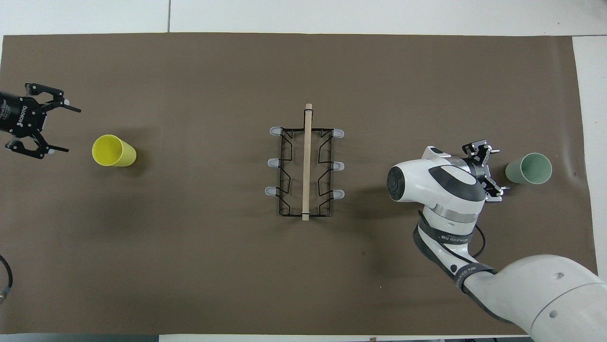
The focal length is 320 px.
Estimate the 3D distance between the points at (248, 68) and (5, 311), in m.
0.86
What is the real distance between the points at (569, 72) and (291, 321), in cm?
99.6
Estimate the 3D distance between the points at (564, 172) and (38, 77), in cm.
143.0
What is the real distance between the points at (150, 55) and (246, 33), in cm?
27.0
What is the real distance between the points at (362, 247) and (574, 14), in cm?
88.5
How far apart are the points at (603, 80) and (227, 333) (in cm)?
120.1
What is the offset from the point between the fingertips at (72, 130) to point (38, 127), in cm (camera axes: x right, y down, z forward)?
-2.2, 0.3, -6.6
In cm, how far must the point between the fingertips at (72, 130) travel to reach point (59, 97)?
7.7
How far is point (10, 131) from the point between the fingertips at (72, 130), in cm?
11.4
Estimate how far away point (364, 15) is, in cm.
91.2
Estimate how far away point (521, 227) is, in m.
0.84
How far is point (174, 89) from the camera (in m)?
0.88
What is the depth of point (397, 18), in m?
0.91
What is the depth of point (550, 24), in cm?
91.0
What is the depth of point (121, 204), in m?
0.84
